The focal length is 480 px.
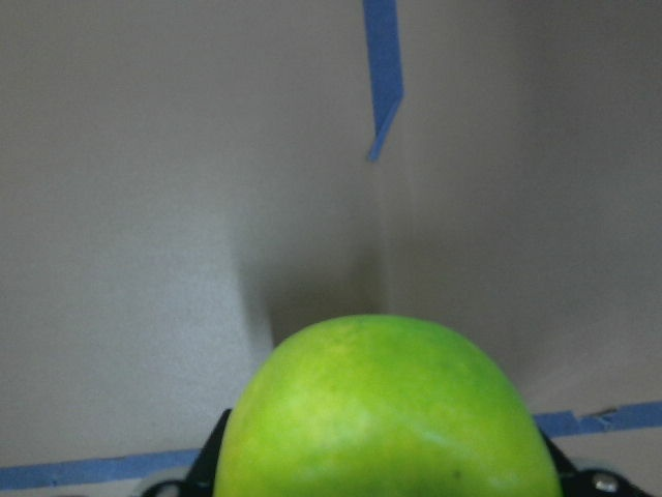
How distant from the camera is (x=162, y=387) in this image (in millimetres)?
175

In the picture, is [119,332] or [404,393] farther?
[119,332]

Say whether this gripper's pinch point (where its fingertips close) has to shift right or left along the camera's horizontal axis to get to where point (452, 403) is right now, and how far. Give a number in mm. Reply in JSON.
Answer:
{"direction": "right", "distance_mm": 22}

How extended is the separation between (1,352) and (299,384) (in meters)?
0.115

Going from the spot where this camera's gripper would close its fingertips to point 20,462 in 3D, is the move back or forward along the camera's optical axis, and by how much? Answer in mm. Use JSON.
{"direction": "forward", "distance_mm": 23}

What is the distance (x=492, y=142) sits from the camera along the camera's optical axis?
0.504ft

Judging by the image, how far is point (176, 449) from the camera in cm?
18.0

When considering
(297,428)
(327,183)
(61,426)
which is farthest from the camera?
(61,426)

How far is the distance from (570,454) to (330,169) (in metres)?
0.134

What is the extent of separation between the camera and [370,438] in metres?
0.129

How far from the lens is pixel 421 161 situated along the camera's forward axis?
0.155 m

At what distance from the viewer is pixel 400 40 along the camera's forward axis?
148 mm

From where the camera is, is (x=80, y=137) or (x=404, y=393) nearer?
(x=404, y=393)

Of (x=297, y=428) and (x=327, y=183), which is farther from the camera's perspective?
(x=327, y=183)

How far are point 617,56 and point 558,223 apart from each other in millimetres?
53

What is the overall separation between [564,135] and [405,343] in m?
0.083

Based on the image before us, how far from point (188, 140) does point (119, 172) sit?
2.6 cm

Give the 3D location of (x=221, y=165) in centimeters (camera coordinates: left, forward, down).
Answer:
(3.7, 15.8, -2.7)

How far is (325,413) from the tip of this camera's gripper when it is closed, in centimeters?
3.4

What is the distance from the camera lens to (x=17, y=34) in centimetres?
15.2

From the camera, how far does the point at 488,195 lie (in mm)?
157

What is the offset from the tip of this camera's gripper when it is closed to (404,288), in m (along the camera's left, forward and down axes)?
(-0.013, 0.004, -0.044)

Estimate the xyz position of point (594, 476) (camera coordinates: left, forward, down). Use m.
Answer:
(-0.060, 0.110, 0.053)

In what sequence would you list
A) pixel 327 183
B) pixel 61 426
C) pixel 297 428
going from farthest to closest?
pixel 61 426 → pixel 327 183 → pixel 297 428

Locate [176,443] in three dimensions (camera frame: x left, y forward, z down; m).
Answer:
(0.058, 0.179, 0.073)

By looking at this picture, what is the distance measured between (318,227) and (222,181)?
0.035 metres

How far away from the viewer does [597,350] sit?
166mm
